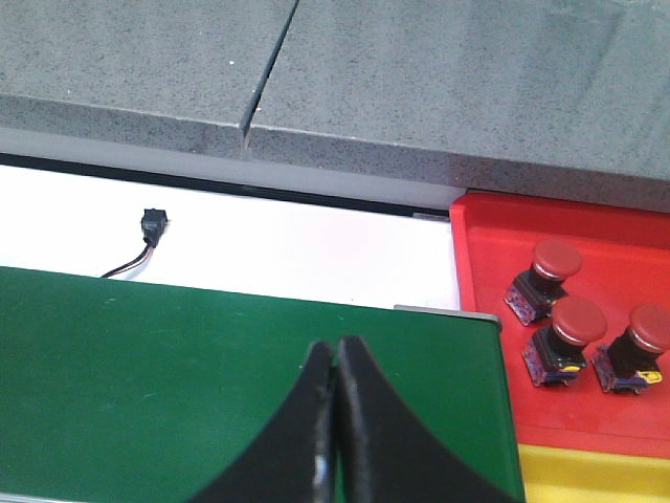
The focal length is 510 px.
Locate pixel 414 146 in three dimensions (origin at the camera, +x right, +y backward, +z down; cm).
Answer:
(7.5, -47.0, -8.5)

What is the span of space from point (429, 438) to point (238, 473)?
2.7 cm

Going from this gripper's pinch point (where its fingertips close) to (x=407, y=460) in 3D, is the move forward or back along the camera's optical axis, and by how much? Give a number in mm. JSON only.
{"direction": "back", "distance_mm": 48}

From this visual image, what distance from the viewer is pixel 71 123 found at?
0.490m

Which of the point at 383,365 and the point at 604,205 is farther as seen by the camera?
the point at 604,205

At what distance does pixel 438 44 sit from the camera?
61.4 centimetres

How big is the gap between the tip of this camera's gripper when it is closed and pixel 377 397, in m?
0.031

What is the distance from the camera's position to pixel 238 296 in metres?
0.370

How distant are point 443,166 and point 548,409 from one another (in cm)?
22.3

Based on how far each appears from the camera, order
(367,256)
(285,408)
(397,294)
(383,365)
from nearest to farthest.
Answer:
1. (285,408)
2. (383,365)
3. (397,294)
4. (367,256)

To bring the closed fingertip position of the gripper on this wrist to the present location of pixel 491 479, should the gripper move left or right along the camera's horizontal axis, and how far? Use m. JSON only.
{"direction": "right", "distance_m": 0.089}

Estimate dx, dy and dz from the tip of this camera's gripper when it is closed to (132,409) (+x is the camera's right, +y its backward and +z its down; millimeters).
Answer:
(-122, -194, 69)

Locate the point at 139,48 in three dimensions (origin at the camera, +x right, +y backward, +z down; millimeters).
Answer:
(-203, -550, -202)

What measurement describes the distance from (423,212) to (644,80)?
303mm

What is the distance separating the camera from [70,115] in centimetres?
48.3

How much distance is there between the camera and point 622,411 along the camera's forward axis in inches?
15.85

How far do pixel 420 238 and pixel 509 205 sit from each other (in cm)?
9.2

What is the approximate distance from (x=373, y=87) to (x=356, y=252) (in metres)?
0.173

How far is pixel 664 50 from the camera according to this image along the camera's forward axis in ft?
2.142

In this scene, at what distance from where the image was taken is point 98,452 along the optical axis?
0.961 ft

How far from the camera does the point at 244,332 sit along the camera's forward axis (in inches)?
13.84

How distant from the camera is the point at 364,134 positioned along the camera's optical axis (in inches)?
18.74

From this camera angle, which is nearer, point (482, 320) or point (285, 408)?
point (285, 408)

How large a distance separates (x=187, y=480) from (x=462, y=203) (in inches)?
13.88

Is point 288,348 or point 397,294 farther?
point 397,294

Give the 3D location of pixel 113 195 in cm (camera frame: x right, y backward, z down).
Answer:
(-22.4, -53.2, -4.5)

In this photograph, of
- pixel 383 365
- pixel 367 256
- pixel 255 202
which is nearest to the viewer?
pixel 383 365
